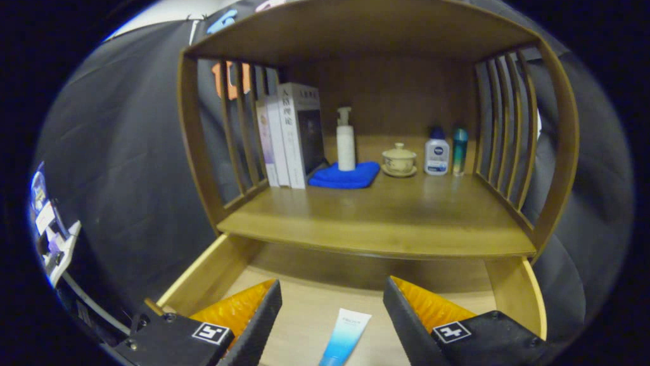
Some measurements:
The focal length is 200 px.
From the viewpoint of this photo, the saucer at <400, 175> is 0.469 m away.
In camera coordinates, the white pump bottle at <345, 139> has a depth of 0.493 m.
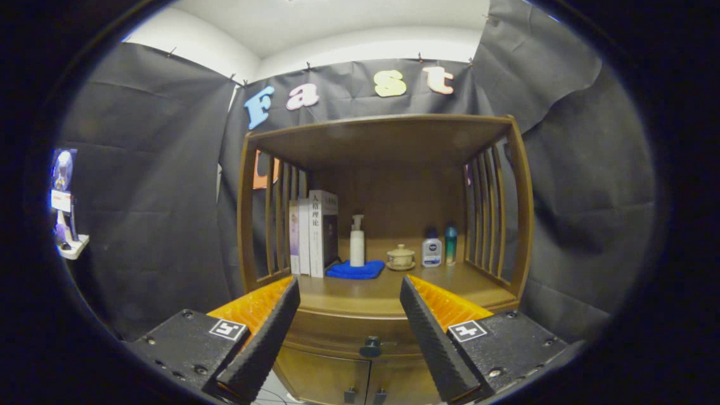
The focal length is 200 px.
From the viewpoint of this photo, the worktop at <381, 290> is 0.445 m away.
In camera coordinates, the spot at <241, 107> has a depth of 1.064 m.
